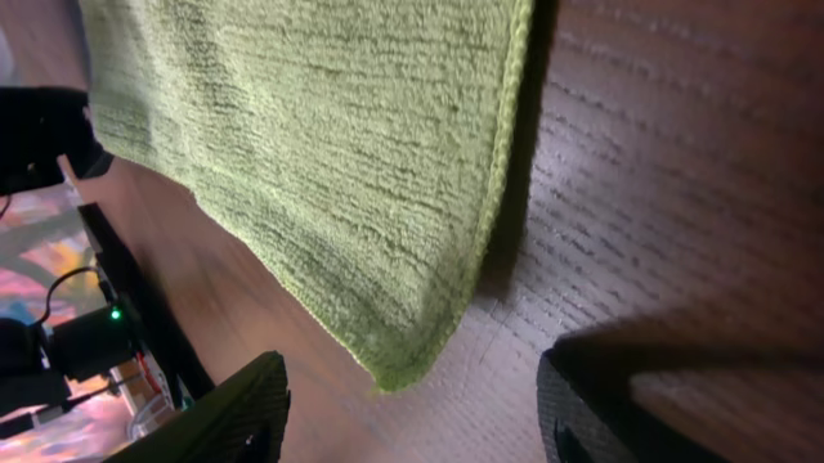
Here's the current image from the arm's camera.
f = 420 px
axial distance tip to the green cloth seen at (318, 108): 0.052 metres
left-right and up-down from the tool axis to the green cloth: left 0.026 metres, up 0.053 metres
